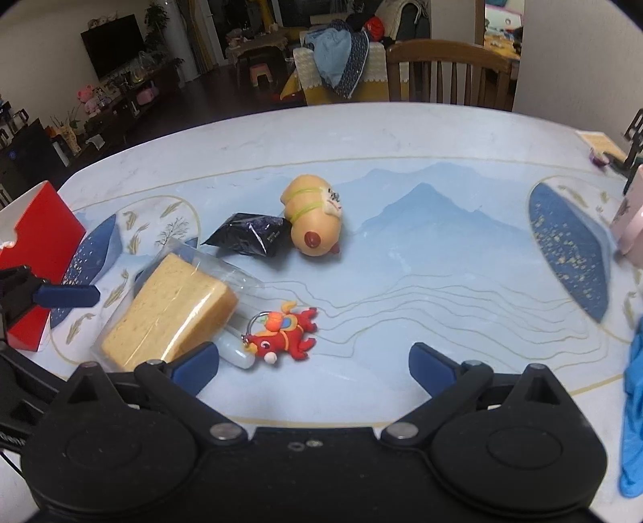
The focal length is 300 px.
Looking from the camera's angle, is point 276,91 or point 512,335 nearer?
point 512,335

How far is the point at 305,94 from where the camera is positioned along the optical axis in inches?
61.48

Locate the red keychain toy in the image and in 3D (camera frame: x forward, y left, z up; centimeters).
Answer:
[283,334], at (20.1, 2.2, -3.9)

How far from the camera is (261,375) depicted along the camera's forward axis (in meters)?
0.20

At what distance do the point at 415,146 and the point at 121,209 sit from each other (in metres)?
0.42

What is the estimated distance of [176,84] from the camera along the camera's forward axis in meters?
3.15

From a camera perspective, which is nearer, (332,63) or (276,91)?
(332,63)

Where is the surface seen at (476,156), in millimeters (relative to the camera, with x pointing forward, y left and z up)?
(315, -201, 149)

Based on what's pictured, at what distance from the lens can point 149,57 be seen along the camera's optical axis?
2.63m

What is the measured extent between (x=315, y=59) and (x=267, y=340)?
1.65 m

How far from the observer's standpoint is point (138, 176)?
41.2cm

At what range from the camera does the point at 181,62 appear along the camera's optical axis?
316.2cm

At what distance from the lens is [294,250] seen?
0.863ft

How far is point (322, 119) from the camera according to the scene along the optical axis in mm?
410

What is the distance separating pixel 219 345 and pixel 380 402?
11.7cm

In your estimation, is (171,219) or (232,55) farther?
(232,55)

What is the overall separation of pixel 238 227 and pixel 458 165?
25.6 centimetres

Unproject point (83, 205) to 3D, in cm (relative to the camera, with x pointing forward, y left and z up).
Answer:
(40.8, 41.6, 12.7)
